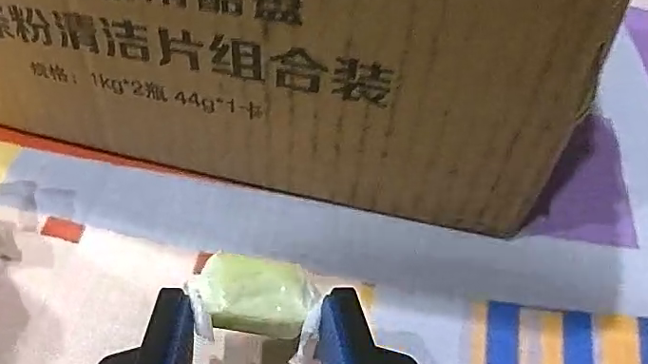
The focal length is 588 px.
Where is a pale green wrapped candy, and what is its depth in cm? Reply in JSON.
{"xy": [253, 295], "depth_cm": 12.3}
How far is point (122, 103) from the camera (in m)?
0.16
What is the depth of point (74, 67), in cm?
15.8
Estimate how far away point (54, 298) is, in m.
0.15
